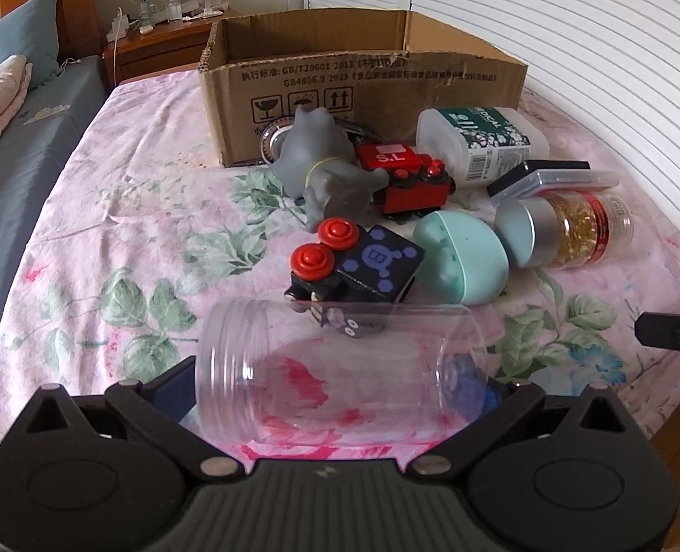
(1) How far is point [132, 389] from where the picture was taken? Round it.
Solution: 8 centimetres
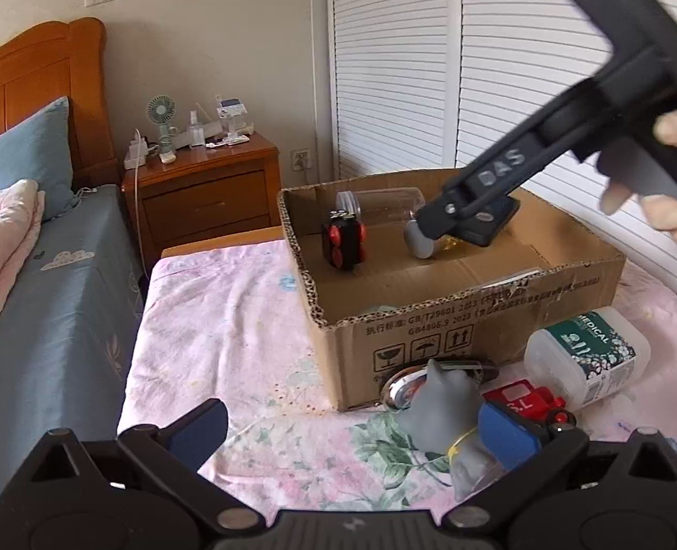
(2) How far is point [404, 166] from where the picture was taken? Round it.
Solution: 112 centimetres
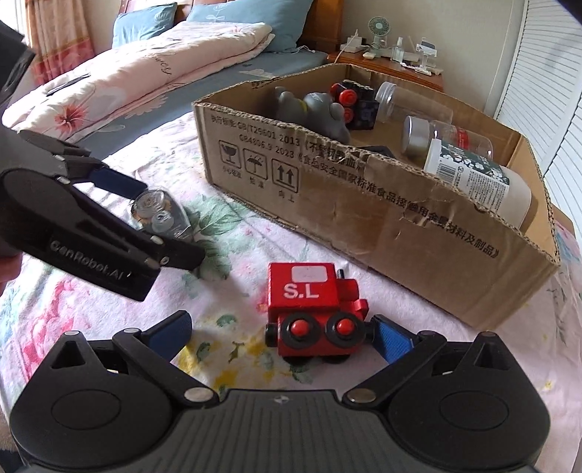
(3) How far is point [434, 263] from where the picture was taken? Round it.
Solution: 13 centimetres
